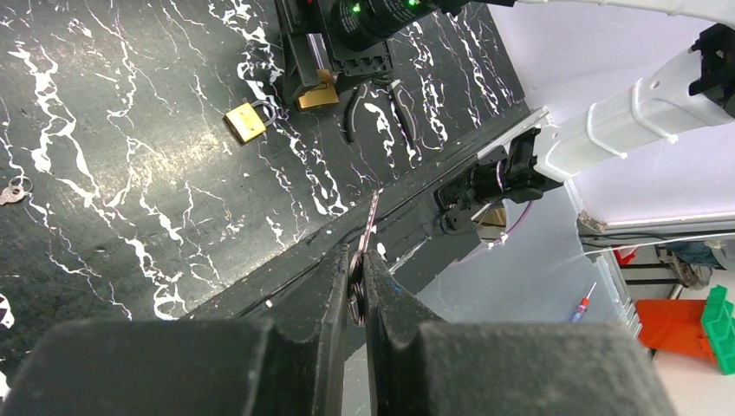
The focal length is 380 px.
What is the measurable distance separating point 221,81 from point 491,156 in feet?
1.50

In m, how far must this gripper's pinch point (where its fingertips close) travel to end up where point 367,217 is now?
0.36

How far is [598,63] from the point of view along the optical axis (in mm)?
663

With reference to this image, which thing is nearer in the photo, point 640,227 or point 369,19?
point 369,19

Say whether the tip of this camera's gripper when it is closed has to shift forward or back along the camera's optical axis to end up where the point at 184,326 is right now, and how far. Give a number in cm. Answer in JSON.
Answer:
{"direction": "back", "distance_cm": 11.6}

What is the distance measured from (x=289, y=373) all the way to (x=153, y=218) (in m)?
0.38

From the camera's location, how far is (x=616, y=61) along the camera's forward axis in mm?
641

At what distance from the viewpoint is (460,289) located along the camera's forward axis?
58.1 cm

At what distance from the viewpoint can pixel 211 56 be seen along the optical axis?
417 mm

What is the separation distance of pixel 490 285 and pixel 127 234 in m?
0.52

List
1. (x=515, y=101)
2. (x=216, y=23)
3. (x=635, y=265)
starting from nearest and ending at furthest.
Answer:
(x=216, y=23)
(x=515, y=101)
(x=635, y=265)

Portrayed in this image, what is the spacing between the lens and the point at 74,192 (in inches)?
13.13

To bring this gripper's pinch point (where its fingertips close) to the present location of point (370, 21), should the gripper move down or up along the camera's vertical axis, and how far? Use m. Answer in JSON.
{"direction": "up", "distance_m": 0.194}

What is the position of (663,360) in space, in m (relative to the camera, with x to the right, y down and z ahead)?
(1.942, 0.958, 2.372)

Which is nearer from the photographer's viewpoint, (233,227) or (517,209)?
(233,227)

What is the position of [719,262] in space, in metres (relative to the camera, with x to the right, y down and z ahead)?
(1.231, 0.173, 1.269)

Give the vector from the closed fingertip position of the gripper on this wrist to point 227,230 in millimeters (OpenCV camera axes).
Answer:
(-141, 2, 254)

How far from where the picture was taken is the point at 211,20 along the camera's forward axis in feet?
1.38

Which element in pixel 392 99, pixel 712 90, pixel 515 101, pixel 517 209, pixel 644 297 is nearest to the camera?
pixel 712 90

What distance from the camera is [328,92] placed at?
1.553 feet

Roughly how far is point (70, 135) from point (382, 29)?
0.30 m

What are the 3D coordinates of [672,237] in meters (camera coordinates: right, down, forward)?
(0.572, 0.047, 0.679)

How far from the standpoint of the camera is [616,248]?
76.7cm

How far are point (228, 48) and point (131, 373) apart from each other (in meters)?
0.47

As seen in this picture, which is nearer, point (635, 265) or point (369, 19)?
point (369, 19)

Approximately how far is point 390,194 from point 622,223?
54.9 centimetres

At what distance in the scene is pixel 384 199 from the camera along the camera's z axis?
52.7 centimetres
